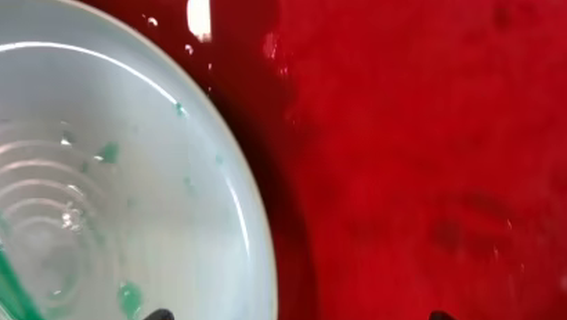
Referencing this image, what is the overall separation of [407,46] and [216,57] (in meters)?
0.062

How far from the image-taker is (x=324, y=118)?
146 mm

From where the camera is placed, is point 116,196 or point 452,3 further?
point 116,196

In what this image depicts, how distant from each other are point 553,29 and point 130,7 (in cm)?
13.5

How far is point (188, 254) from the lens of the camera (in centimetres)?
15.4

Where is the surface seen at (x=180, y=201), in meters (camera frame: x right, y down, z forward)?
(-0.035, 0.014, 0.153)

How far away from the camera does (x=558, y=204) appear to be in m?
0.135

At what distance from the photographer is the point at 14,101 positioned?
162 mm

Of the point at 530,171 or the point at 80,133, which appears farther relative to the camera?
the point at 80,133

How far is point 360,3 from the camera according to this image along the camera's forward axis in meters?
0.141

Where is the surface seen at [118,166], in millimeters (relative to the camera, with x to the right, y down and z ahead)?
(-57, 2, 156)

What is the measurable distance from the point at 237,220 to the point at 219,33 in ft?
0.204

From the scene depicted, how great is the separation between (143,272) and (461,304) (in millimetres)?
108

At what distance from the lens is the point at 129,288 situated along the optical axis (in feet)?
0.524

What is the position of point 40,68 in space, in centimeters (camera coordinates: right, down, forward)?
(-8.4, -3.2, 15.8)

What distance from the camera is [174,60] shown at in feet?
0.502

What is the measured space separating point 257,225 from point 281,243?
0.41 inches

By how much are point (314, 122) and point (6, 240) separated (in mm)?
122

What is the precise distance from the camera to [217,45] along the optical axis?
15.0cm

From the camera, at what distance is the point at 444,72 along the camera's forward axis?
0.138m
